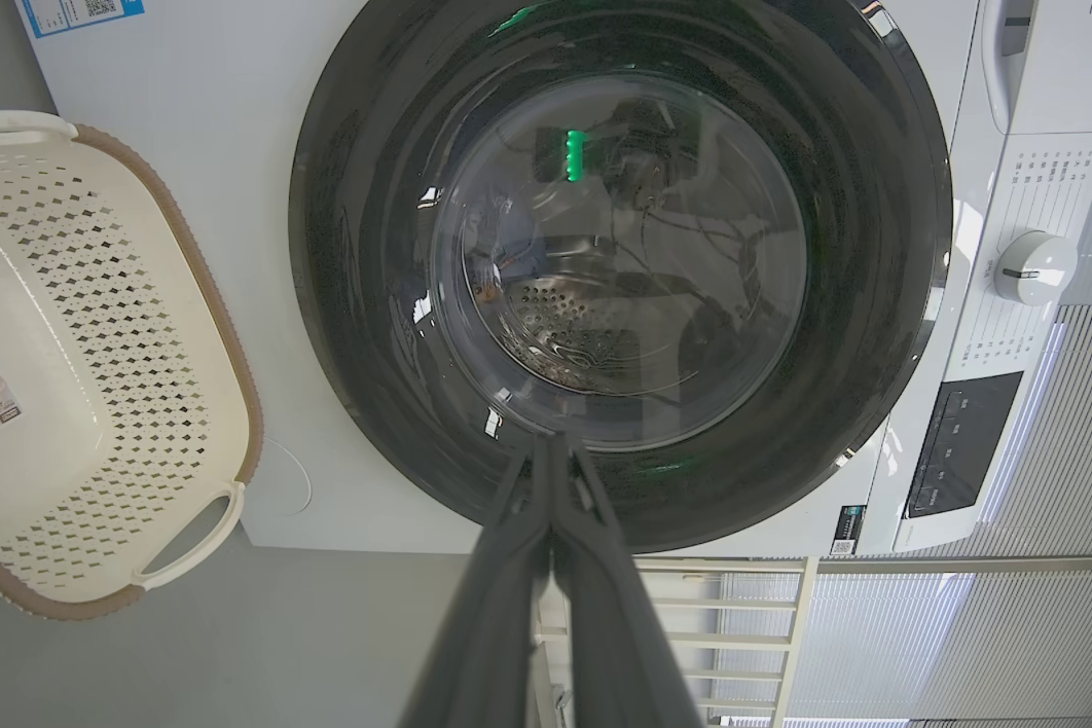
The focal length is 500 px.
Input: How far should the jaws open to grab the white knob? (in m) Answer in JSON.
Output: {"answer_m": 0.047}
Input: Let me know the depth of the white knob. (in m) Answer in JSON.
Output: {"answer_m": 0.320}
